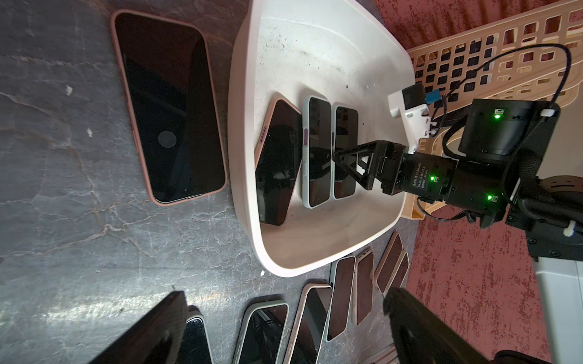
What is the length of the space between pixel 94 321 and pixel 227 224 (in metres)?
0.131

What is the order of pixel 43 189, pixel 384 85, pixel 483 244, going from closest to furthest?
pixel 43 189
pixel 384 85
pixel 483 244

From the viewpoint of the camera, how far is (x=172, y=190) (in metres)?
0.193

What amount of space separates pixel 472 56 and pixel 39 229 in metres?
0.575

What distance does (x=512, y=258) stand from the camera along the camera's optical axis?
23.99 inches

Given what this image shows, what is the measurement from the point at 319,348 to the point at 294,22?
478 millimetres

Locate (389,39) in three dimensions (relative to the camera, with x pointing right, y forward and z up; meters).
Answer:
(0.139, 0.299, 0.190)

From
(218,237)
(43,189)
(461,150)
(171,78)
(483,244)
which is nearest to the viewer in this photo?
(43,189)

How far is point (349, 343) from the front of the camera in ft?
1.572

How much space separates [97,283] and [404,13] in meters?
0.627

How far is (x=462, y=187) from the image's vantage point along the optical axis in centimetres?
26.4

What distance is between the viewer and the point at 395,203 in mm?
404

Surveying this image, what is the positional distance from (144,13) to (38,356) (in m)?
0.258

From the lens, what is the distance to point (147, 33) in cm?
17.0

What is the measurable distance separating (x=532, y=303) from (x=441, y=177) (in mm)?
608

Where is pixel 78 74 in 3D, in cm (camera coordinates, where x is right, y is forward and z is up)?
(-15.5, 14.9, 7.3)

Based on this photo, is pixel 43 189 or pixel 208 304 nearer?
pixel 43 189

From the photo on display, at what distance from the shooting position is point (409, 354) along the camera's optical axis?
8.3 centimetres

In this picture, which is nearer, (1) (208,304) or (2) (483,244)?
(1) (208,304)

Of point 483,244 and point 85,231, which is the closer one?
point 85,231

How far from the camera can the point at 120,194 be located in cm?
17.4

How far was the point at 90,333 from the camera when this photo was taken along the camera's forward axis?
0.561 feet

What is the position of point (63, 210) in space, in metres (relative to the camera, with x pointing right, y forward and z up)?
(-0.168, 0.152, -0.020)
